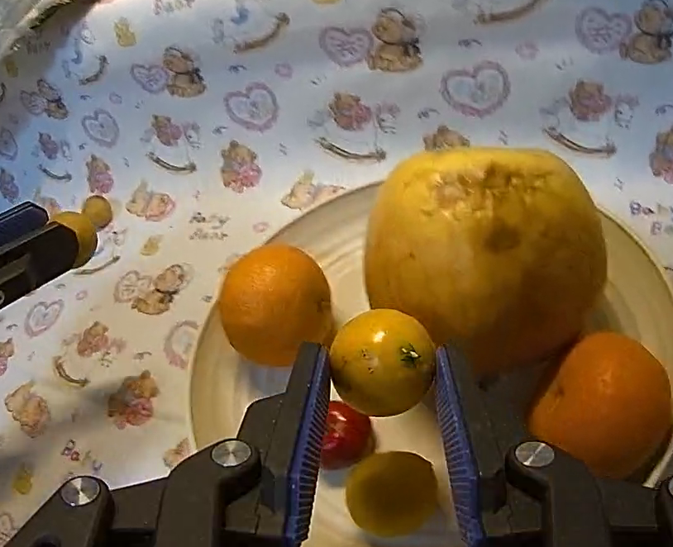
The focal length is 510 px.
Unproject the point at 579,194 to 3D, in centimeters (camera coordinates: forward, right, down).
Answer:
(14.4, 7.6, -2.4)

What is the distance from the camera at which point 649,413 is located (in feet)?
0.400

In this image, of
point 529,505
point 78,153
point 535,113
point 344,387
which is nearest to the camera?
point 529,505

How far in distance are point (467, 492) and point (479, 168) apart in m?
0.096

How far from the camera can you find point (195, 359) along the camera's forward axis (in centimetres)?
20.4

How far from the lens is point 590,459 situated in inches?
4.96

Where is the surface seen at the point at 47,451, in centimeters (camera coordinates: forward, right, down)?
(22.1, -15.0, 9.5)

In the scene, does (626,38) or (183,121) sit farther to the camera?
(183,121)

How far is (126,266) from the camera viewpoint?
0.306 meters

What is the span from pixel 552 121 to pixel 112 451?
277 millimetres

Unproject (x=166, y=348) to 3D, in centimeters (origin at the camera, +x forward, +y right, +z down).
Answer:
(25.0, -8.8, 3.9)

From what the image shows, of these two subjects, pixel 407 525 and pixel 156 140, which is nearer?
pixel 407 525

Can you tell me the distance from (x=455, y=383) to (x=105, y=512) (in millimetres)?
73

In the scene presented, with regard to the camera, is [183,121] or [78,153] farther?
[78,153]

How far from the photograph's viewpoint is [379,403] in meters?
0.121

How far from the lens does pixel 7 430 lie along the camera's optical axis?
0.237 meters

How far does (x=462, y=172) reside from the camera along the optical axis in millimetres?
144

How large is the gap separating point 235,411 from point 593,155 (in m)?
0.221

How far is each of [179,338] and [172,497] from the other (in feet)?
0.624

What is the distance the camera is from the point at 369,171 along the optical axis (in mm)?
291

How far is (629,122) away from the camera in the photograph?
0.227m

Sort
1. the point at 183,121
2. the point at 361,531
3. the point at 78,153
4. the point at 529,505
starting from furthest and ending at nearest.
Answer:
the point at 78,153, the point at 183,121, the point at 361,531, the point at 529,505
